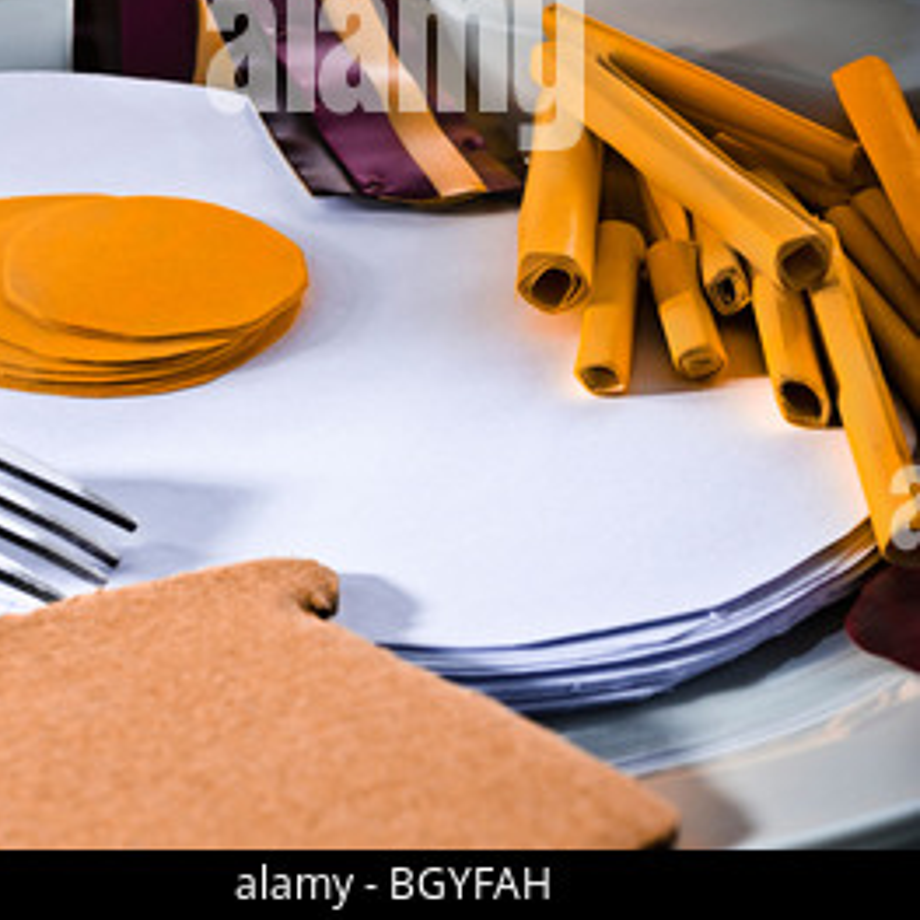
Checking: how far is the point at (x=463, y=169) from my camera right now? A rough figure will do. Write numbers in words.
Six hundred forty-five millimetres

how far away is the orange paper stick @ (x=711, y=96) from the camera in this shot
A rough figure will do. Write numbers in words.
Six hundred thirty-eight millimetres

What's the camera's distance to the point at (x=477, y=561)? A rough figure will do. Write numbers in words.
Five hundred fifty-five millimetres

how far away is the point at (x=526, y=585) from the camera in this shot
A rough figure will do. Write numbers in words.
Five hundred fifty millimetres

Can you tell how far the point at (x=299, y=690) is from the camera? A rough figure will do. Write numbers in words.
Five hundred fifteen millimetres

